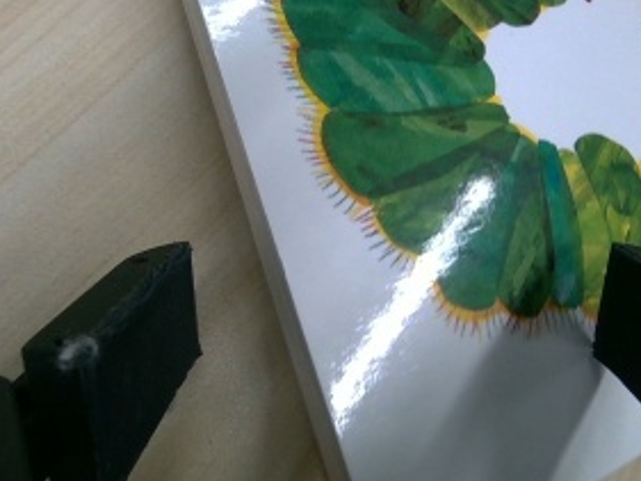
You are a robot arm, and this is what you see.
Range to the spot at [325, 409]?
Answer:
I'd say 78 millimetres.
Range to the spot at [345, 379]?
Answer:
I'd say 79 millimetres.
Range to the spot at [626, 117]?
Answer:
I'd say 107 millimetres.
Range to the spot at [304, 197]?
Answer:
I'd say 84 millimetres.
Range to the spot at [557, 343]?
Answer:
I'd say 89 millimetres.
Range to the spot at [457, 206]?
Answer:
I'd say 90 millimetres.
